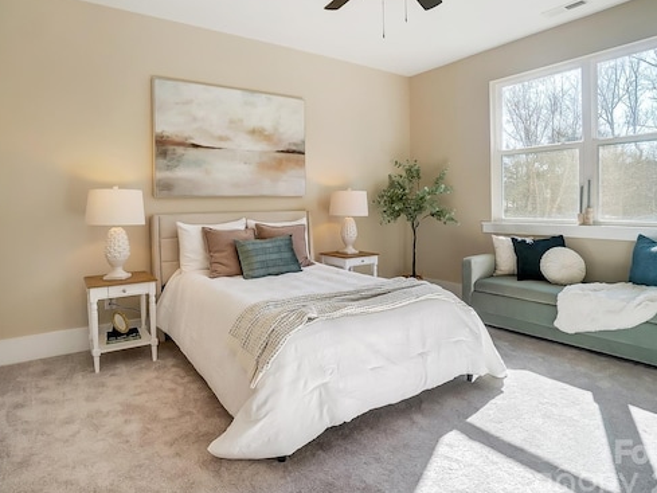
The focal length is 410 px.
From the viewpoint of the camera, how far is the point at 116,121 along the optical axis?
3.47m

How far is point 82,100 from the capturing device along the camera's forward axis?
10.9 ft

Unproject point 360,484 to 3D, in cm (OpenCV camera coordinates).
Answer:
(14, 101, 179)

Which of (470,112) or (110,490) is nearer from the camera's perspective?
(110,490)

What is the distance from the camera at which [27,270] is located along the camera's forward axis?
126 inches

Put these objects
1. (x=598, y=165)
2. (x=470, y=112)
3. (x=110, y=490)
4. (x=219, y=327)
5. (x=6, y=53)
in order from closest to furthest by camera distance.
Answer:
(x=110, y=490), (x=219, y=327), (x=6, y=53), (x=598, y=165), (x=470, y=112)

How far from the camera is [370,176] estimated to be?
5136mm

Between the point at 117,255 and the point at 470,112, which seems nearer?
the point at 117,255

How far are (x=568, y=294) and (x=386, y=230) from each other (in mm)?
2419

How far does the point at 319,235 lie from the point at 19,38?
3.17 metres

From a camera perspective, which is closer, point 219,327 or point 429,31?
point 219,327

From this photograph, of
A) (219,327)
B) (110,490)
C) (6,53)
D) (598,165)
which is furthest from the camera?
(598,165)

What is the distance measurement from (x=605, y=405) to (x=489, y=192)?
104 inches

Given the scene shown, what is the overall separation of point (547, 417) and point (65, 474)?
2.43 meters

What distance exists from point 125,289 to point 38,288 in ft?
2.67

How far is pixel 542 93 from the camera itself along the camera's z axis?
422 cm

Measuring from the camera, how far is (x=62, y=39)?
127 inches

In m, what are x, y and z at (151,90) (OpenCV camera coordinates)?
(-1.57, -1.38, 3.60)

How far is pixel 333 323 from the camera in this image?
211cm

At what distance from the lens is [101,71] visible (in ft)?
11.1

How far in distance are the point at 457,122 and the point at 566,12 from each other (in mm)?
1501

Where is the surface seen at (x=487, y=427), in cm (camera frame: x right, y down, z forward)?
(83, 95, 222)

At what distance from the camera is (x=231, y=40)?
3.99m
